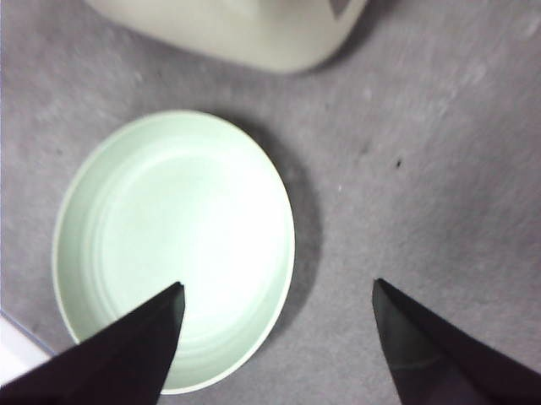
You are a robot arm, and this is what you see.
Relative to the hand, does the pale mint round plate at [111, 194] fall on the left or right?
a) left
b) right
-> a
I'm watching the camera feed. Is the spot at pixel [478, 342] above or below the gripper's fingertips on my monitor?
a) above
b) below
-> b
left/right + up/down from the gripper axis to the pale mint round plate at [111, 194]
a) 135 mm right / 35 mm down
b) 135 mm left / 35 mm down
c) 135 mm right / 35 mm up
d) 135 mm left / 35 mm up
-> b
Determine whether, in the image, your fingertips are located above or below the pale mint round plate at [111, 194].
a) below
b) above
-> a
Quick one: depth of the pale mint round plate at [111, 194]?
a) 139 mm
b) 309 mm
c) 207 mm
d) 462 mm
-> b
